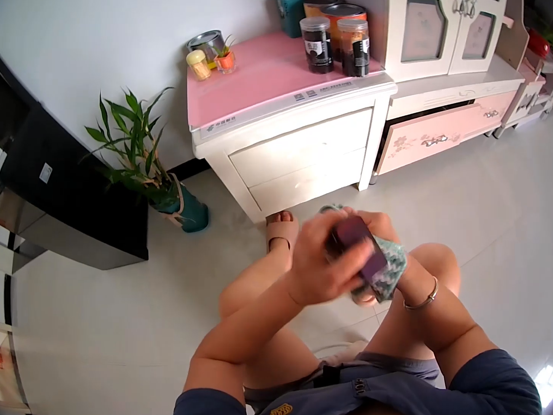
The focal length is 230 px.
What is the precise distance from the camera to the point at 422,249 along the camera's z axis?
0.330m

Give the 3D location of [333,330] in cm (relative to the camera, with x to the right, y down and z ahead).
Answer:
(18.5, 39.4, 66.2)

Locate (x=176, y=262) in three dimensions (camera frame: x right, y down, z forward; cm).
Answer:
(-41.9, 23.3, 90.5)

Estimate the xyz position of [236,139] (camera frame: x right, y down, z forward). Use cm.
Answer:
(-7.7, -13.3, 44.1)

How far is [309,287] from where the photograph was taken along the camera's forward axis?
23.2 centimetres

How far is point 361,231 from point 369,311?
0.600 metres

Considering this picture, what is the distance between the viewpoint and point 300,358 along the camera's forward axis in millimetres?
382

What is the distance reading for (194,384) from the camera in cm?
21.8

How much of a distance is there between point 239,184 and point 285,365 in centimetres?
42.4

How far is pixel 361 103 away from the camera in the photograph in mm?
444

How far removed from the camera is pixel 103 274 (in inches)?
30.74

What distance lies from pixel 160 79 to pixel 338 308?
0.921 metres

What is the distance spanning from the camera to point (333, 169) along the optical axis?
0.661 meters

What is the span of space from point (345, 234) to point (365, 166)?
557 millimetres

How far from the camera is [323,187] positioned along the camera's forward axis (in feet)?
2.421

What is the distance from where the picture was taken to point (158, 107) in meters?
0.599
